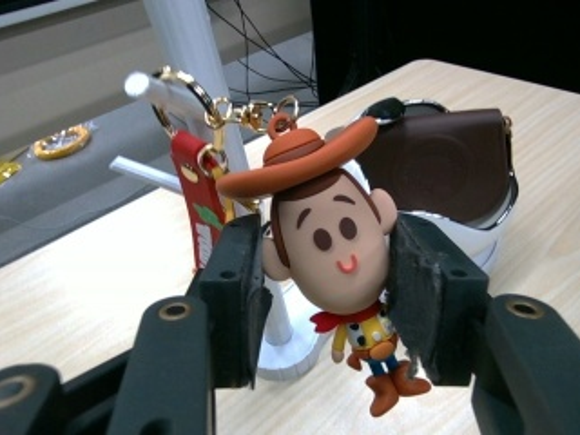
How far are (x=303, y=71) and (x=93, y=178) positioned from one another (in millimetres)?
1195

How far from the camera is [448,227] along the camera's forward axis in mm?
232

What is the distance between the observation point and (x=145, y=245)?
380 millimetres

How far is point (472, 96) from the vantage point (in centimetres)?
50.3

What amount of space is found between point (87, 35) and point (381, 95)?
3.873ft

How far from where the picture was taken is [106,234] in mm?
402

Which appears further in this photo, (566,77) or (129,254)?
(566,77)

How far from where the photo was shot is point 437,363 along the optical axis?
0.251ft

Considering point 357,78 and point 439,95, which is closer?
point 439,95

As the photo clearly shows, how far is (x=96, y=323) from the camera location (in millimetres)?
318

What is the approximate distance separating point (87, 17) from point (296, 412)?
145.3 centimetres

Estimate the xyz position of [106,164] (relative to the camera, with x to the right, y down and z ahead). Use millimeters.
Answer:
(-883, -257, 1896)

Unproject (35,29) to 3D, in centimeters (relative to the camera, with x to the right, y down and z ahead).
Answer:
(-78.2, -57.6, 120.9)

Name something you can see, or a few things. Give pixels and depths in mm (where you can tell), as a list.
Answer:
- brown leather pouch (446,164): 268 mm
- red strap tag (194,203)
- cowboy figure keychain (338,263): 87 mm

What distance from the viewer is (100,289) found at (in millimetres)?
346

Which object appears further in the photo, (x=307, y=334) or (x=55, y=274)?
(x=55, y=274)

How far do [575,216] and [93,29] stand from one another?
4.798 feet

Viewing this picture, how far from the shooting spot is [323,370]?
0.26m
